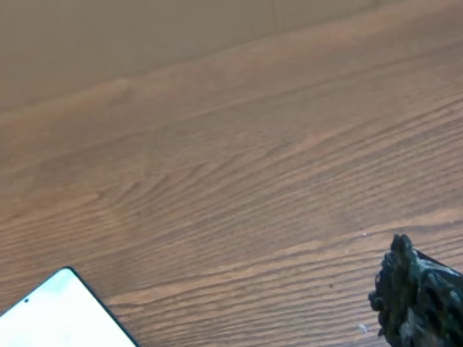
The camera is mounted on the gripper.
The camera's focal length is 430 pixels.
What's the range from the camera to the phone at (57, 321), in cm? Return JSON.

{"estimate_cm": 28.1}

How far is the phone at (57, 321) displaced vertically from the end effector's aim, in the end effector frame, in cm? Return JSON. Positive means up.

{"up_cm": -17.3}

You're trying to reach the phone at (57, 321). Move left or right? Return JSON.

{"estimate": "left"}

